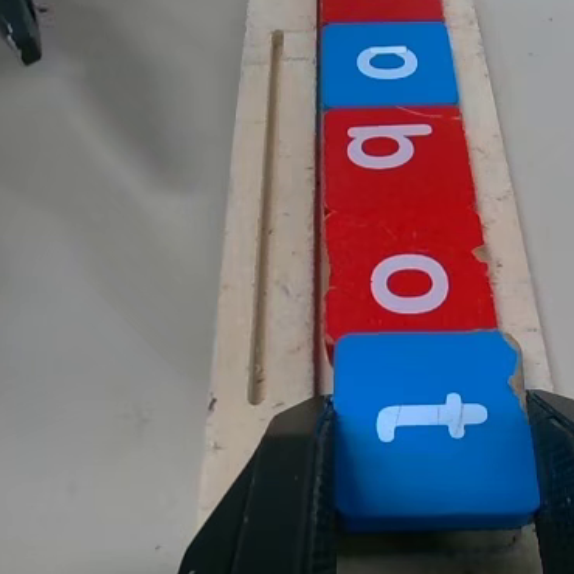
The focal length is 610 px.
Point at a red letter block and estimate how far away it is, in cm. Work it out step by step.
Pixel: (394, 157)
Endpoints: (322, 161), (467, 159)
Span in the image = sqrt((467 - 322)^2 + (161 - 159)^2) = 145 px
True span: about 3.0 cm
Depth = focal length * true span / span in the image = 610 * 3.0 / 145 = 12.6 cm
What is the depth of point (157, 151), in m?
0.144
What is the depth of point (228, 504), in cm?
7.0
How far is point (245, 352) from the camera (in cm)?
11.3
